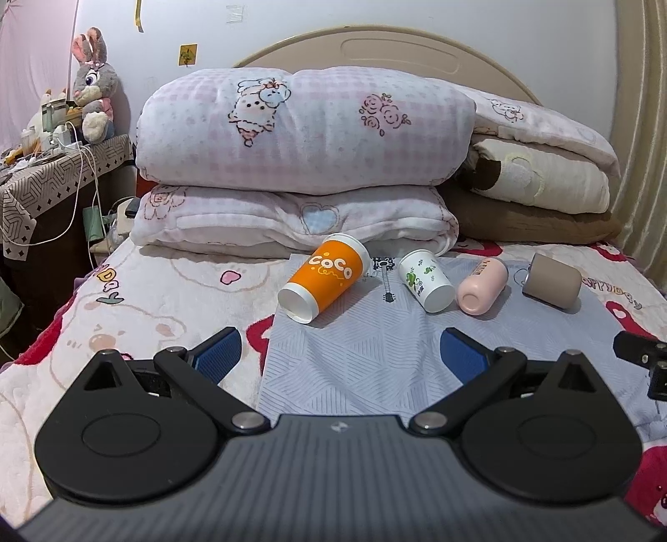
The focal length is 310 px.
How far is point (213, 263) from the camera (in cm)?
52.9
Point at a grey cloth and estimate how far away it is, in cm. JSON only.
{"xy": [369, 354], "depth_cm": 36.4}
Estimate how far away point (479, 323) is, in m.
0.412
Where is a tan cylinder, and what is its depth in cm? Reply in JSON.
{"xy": [554, 283], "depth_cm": 42.0}
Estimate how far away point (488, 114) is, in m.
0.568
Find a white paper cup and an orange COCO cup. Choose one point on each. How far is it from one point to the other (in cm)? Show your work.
White paper cup: at (420, 272), depth ~ 43.1 cm
Orange COCO cup: at (341, 258), depth ~ 43.2 cm
Offset in the image plane ~ 11.4 cm
Depth offset = 43.2 - 43.1 = 0.1 cm
Distance = sqrt(offset in the image plane**2 + depth offset**2) = sqrt(11.4**2 + 0.1**2) = 11.4 cm
